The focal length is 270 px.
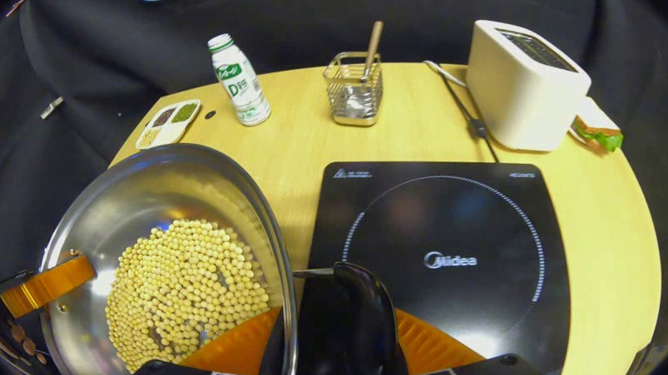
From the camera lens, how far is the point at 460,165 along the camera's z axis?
11.61 inches

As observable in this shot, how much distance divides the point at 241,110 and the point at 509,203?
45.9cm

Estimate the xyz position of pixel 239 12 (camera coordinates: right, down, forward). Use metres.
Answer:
(-0.243, -0.525, 0.529)

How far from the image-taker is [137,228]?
212mm

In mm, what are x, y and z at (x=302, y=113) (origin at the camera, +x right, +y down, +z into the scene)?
(-60, -161, 491)

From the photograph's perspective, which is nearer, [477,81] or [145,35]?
[477,81]

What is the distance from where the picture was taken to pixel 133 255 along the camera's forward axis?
0.202 metres

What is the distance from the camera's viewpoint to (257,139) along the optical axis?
467 millimetres

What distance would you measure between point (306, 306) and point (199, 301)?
9.1 cm

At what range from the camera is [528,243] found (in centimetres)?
21.9

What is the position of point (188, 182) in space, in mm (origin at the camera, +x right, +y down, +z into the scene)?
(-121, -5, 199)

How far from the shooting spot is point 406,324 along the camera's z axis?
109 mm

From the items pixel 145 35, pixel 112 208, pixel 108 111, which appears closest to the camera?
pixel 112 208

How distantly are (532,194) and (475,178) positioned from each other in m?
0.078

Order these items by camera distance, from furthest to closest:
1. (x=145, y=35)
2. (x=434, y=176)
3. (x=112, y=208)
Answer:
(x=145, y=35) → (x=434, y=176) → (x=112, y=208)

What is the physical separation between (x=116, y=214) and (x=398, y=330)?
0.887 feet

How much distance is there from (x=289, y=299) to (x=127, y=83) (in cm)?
95.2

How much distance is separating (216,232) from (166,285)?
0.073 meters

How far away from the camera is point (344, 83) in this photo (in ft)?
1.222

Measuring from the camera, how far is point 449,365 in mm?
71

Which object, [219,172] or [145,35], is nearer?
[219,172]

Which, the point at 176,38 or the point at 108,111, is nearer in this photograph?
the point at 176,38

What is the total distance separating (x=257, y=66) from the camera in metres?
0.689
